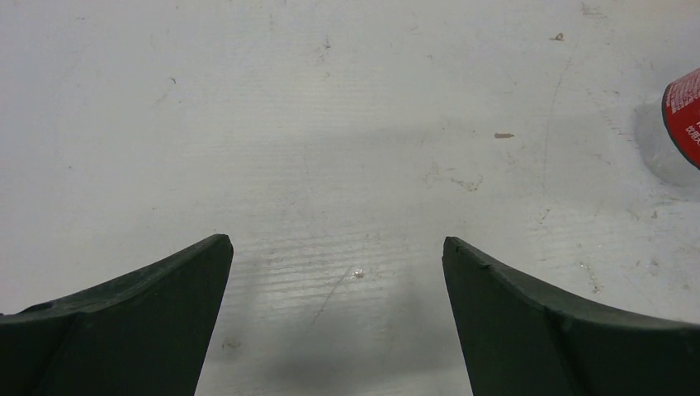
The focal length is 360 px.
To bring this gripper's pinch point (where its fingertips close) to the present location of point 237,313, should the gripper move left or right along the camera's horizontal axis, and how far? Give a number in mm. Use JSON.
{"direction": "left", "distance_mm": 50}

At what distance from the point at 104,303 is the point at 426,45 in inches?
8.95

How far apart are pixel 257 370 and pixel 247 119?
13.6 cm

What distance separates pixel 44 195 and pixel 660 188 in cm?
35.5

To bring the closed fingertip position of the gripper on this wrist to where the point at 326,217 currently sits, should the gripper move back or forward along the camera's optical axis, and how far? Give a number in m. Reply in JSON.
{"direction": "forward", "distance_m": 0.047}

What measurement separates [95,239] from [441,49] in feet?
0.765

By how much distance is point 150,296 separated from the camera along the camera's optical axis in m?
0.089

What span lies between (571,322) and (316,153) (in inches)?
6.37

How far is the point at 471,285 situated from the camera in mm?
115

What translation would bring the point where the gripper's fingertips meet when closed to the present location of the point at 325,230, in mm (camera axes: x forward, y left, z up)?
(44, 7, 2)

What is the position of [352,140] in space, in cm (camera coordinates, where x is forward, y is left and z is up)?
(21.1, -0.3, 3.6)

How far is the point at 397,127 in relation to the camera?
0.707 ft

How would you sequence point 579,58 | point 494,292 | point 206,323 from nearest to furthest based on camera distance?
point 494,292
point 206,323
point 579,58

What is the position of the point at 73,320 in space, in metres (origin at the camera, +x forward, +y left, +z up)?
(0.065, 0.050, -0.022)

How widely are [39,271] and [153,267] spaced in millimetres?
122

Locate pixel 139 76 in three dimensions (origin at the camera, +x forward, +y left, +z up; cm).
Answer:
(21.2, 12.5, 7.6)

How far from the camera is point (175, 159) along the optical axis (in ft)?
0.652

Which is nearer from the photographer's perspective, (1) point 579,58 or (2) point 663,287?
(2) point 663,287

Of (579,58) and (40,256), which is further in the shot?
(579,58)

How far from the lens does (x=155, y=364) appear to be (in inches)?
3.61

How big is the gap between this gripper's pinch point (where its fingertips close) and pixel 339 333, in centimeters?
5.7

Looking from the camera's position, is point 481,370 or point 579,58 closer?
point 481,370

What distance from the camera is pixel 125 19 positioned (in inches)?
8.76

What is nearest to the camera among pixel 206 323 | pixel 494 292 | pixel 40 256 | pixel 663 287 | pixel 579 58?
pixel 494 292

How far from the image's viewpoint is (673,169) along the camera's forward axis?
0.207 meters

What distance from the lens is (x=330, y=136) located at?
21.0cm

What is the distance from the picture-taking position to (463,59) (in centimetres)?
23.4
